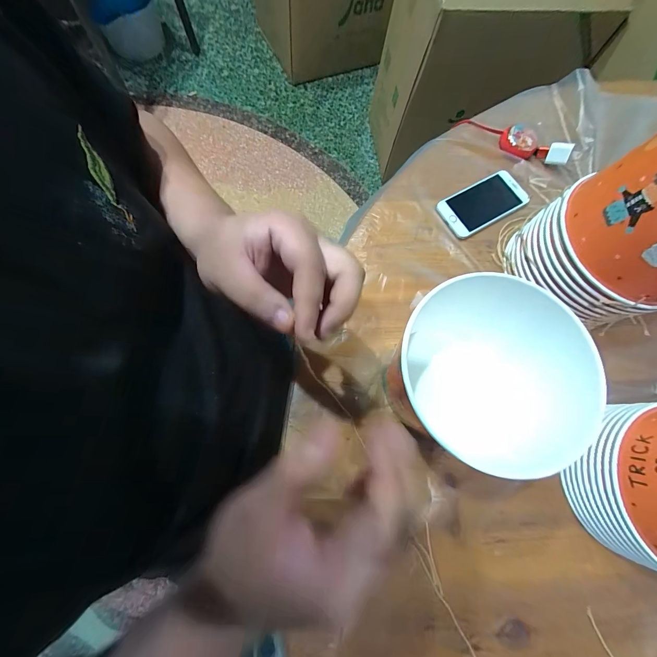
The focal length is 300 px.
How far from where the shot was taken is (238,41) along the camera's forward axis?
60.16 inches

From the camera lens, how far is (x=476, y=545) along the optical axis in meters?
0.318

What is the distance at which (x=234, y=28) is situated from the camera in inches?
60.67

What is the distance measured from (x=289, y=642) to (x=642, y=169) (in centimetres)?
53.8

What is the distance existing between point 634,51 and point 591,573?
1379 mm

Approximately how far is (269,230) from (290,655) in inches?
15.43

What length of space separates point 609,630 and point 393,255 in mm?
463

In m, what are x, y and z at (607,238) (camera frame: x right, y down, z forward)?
(0.262, -0.085, 0.279)

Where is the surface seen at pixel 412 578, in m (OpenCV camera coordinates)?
(0.085, 0.253, 0.301)

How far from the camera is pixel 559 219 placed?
0.326 m

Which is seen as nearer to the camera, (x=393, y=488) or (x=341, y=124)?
(x=393, y=488)

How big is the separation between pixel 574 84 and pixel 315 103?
1313 millimetres

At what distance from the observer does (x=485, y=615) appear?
30.3 cm

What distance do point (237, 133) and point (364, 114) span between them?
2.073 feet

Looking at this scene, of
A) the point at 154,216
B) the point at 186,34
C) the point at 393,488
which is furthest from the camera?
the point at 186,34

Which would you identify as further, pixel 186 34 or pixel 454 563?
pixel 186 34

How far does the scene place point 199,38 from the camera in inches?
58.32

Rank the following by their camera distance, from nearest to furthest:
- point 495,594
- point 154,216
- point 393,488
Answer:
point 393,488 → point 154,216 → point 495,594

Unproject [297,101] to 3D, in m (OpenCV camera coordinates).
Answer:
(-0.154, -1.131, 1.475)

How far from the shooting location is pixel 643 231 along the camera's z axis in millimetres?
255

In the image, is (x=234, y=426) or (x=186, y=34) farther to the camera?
(x=186, y=34)

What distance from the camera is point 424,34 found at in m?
1.029

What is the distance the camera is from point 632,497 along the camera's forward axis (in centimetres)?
27.1
